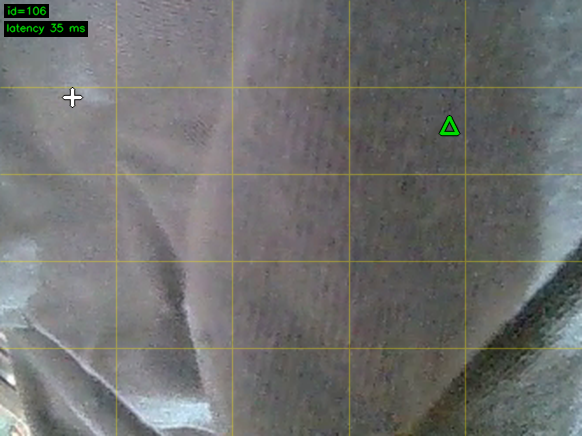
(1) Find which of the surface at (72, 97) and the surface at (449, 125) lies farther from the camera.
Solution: The surface at (72, 97).
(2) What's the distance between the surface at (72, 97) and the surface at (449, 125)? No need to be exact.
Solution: Around 0.09 m.
